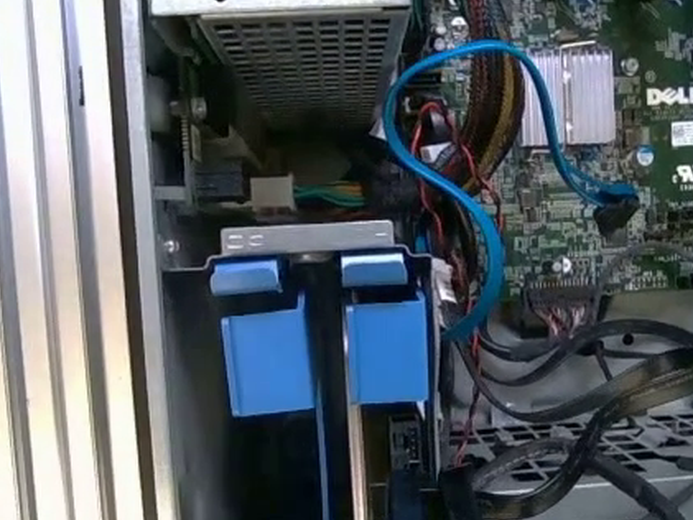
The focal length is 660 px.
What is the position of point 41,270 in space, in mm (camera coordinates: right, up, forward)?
(-147, -5, 320)

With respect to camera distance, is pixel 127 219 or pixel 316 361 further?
pixel 316 361

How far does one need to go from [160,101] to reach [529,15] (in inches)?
8.00

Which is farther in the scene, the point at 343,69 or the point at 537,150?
the point at 537,150

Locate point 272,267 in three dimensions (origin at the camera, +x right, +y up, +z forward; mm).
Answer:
(-19, -2, 166)

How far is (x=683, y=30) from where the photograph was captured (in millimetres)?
307

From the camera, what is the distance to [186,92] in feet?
0.605

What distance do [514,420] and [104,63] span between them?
0.263 m

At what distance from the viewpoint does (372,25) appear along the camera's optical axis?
6.68 inches

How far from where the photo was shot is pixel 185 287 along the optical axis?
0.557 ft

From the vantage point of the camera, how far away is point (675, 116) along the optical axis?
30.8cm

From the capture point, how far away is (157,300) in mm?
157

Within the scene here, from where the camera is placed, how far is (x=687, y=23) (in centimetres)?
30.7

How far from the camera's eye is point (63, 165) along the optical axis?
322 mm

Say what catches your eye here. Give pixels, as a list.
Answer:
- blue cable (542,96)

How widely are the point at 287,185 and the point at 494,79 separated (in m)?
0.086

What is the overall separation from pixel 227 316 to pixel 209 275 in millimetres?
12

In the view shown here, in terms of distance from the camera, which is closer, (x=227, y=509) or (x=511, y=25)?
(x=227, y=509)
